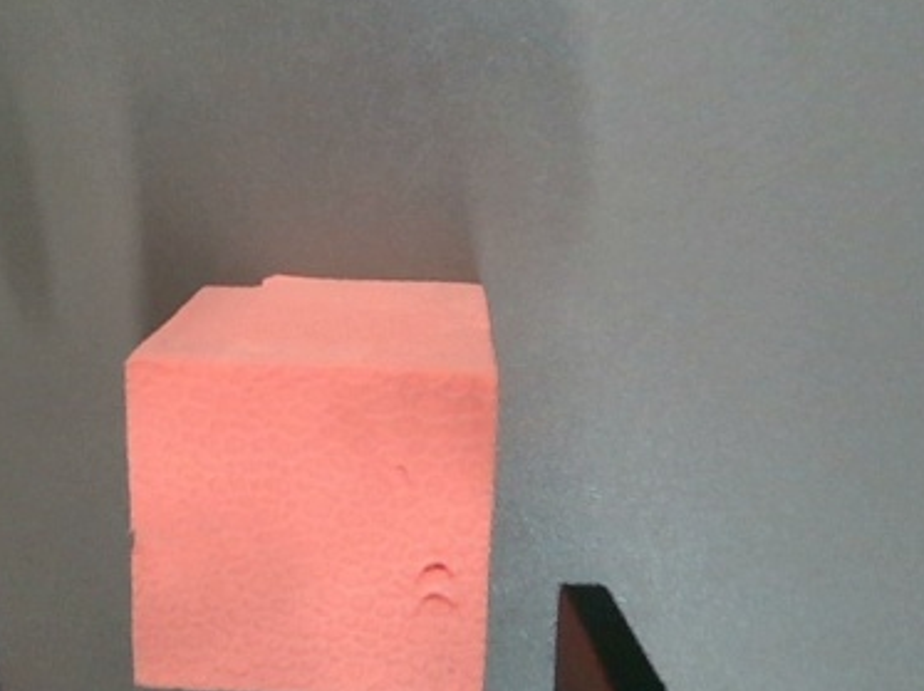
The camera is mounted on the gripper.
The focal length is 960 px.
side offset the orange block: Right by 6 millimetres
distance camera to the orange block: 153 millimetres
